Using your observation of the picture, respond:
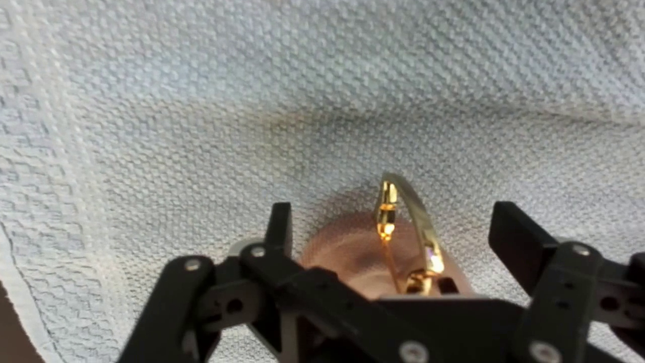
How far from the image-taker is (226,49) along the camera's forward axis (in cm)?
14.8

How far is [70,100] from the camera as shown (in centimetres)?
15.7

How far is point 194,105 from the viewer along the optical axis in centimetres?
15.8

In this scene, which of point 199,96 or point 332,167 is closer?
point 199,96

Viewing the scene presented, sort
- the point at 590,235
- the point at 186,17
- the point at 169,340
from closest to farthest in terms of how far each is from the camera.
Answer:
the point at 169,340, the point at 186,17, the point at 590,235

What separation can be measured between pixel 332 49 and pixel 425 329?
0.111 metres

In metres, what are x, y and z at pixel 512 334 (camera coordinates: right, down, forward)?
(0.043, 0.035, 0.084)

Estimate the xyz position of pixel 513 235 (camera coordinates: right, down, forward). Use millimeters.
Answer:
(73, 20, 143)

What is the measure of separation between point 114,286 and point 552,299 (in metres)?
0.221

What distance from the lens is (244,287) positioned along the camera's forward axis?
11.2 cm

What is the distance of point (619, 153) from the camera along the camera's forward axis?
183mm

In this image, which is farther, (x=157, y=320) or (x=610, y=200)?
(x=610, y=200)

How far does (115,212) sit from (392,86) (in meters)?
0.149

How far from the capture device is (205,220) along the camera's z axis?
19.1 centimetres

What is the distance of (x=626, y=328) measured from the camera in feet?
0.372

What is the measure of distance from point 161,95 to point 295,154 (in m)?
0.062

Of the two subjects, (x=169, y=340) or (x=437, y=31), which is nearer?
(x=169, y=340)

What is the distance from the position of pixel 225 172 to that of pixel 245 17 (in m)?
0.071

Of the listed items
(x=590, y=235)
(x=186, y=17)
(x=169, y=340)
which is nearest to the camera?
(x=169, y=340)

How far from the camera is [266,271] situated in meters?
0.107

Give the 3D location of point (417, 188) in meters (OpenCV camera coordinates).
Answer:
(0.047, 0.003, 0.188)

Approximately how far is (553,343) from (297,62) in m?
0.126

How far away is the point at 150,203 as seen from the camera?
0.611 ft
